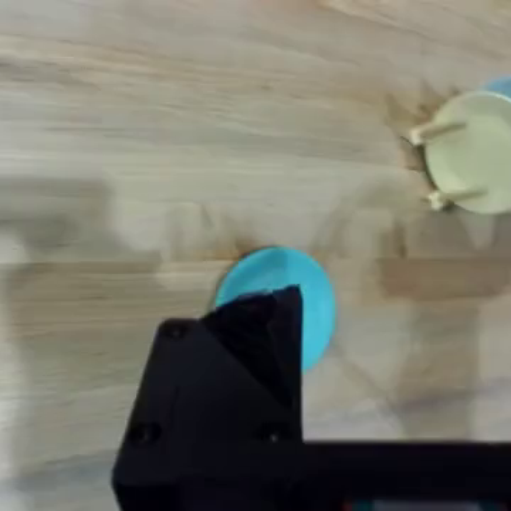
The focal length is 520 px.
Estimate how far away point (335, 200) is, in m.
0.475
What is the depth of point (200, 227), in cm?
41.1
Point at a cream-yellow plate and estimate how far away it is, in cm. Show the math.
Location: (487, 155)
Edge pixels: (484, 92), (484, 212)
Size in the image = 212 − 92 = 120 px
Physical size ≈ 10.9 cm
Depth = focal length × physical size / size in the image = 520 × 10.9 / 120 = 47.2 cm
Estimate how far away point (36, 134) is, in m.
0.354
